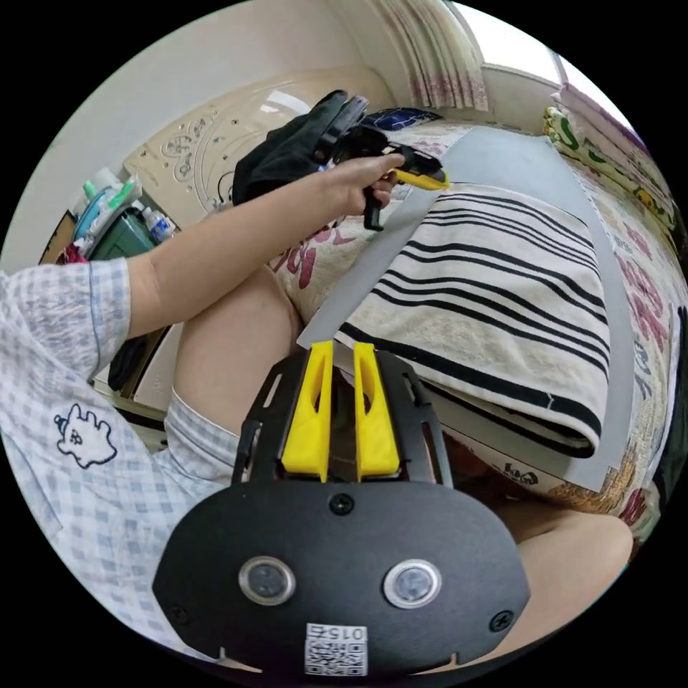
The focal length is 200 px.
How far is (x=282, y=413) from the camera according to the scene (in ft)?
0.251

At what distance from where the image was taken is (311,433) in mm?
70

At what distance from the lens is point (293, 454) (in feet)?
0.206

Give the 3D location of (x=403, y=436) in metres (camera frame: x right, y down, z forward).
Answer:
(0.023, 0.031, 0.067)

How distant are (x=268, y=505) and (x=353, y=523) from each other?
0.076ft

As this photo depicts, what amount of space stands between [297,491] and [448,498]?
0.138ft

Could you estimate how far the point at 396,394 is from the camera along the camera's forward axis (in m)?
0.082

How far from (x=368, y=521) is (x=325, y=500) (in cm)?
1.3

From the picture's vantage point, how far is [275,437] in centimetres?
6.8

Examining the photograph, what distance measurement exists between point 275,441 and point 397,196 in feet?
1.652

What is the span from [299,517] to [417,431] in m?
0.049

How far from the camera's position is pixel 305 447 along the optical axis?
6.5 centimetres

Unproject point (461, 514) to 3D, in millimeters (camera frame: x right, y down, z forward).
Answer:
(33, 44, 38)

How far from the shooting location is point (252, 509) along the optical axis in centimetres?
4.2

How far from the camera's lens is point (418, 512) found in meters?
0.041

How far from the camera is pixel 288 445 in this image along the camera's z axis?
66 mm

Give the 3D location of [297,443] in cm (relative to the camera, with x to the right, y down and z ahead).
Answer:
(-1.5, 3.3, 6.6)
